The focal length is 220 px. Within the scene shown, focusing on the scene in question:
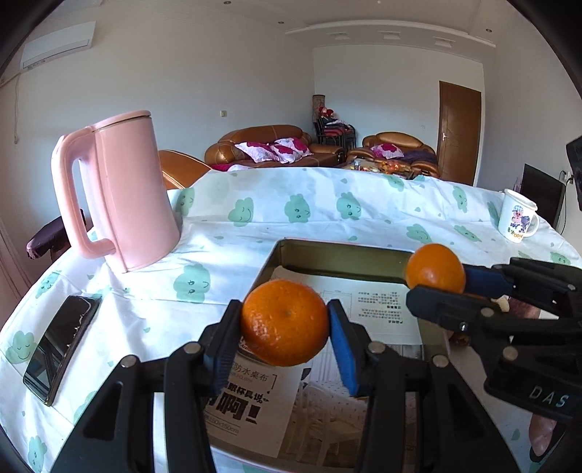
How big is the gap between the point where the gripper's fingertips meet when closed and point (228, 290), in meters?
0.118

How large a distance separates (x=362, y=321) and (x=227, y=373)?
0.148 m

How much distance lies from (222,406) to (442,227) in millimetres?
418

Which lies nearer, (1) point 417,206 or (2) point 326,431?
(2) point 326,431

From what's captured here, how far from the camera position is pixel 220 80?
220.3 centimetres

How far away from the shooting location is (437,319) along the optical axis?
0.295ft

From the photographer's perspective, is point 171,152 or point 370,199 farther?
point 171,152

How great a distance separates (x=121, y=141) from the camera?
198 millimetres

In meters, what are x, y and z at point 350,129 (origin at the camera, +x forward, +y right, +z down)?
(3.719, 1.269, -2.307)

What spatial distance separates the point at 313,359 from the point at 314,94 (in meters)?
5.161

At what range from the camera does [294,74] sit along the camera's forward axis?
3225 millimetres

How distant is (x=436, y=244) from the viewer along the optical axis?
110mm

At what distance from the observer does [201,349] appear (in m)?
0.075

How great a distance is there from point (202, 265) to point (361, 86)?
186.79 inches

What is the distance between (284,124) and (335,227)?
3.772 m

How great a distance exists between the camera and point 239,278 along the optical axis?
246mm

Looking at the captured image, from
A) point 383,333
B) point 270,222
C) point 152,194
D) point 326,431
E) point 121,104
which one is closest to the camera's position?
point 326,431

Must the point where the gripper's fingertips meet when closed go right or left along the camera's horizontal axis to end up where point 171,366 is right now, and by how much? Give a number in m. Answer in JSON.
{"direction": "left", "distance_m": 0.040}

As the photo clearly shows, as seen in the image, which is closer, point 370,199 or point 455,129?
point 370,199

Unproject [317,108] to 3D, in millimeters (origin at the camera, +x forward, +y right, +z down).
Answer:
(3890, 664, -2886)

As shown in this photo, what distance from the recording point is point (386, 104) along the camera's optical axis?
328.2 cm

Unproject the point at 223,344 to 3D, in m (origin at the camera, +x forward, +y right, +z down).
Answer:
(0.080, -0.025, 0.038)

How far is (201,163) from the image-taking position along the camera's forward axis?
117.0 centimetres

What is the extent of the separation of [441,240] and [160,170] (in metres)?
0.459

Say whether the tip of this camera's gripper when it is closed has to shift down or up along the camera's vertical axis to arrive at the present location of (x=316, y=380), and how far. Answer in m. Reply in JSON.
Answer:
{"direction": "down", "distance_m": 0.063}

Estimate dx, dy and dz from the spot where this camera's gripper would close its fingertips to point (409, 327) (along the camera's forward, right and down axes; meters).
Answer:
(0.045, 0.116, 0.039)

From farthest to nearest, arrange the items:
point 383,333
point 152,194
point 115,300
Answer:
point 152,194, point 115,300, point 383,333
